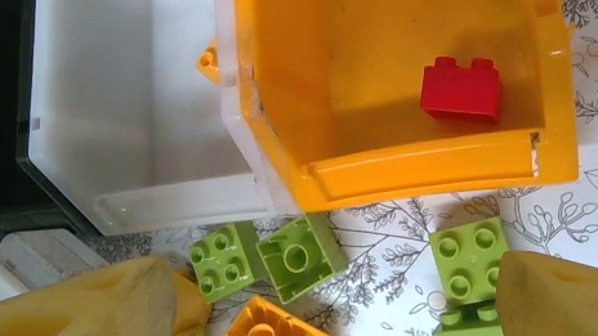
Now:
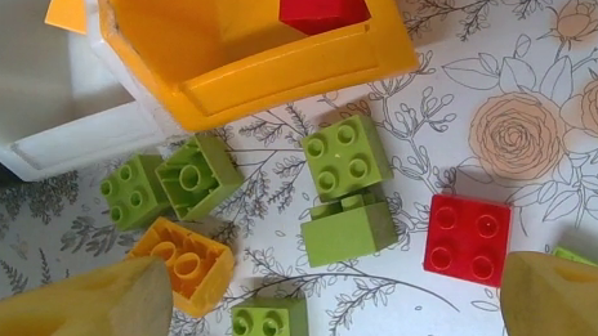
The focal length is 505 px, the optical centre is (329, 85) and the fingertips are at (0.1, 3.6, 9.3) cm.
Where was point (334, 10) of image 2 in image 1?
[487, 108]
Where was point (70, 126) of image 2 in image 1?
[169, 189]
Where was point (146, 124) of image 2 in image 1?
[259, 199]
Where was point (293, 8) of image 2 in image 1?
[437, 97]
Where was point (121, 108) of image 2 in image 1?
[233, 179]
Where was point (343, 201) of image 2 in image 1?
[481, 313]
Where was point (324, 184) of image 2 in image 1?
[455, 289]
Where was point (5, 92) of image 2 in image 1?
[95, 141]
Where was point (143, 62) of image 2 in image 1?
[280, 144]
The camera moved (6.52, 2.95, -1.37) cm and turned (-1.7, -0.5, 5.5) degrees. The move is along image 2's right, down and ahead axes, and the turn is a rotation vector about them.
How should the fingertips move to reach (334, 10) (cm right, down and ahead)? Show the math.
In image 1: (487, 108)
Lens distortion: small
Corrected for the turn = (487, 108) rotated by (1.7, 0.5, -5.5) degrees = (493, 78)
Shift in x = 493 - 334 = 159 px
Pixels from centre = 493 - 329 = 164 px
Depth = (focal length * move right - pixels from centre * move ahead) / shift = (505 * 6.52 - 164 * (-1.37)) / 159 = (3292.6 - (-224.68)) / 159 = 3517.28 / 159 = 22.1 cm
Right of the camera = (x - centre x) * depth / focal length = (334 - 329) * 22.1 / 505 = 0.2 cm
Down from the camera = (y - centre y) * depth / focal length = (10 - 85) * 22.1 / 505 = -3.3 cm
From the fingertips = (right, down, depth) - fingertips = (0.2, -3.3, 22.1) - (0.1, 3.6, 9.3) = (0.1, -6.9, 12.8) cm
If I closed now, would that point be between the fingertips? no
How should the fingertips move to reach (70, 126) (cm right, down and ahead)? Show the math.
In image 1: (169, 189)
Lens distortion: small
Corrected for the turn = (169, 189) rotated by (1.7, 0.5, -5.5) degrees = (185, 188)
Shift in x = 185 - 70 = 115 px
Pixels from centre = 185 - 329 = -144 px
Depth = (focal length * move right - pixels from centre * move ahead) / shift = (505 * 6.52 - (-144) * (-1.37)) / 115 = (3292.6 - 197.28) / 115 = 3095.32 / 115 = 26.9 cm
Right of the camera ≈ -14.0 cm
Down from the camera ≈ 2.2 cm
From the fingertips = (right, down, depth) - fingertips = (-14.0, 2.2, 26.9) - (0.1, 3.6, 9.3) = (-14.1, -1.4, 17.6) cm
If I closed now, would that point be between the fingertips? no
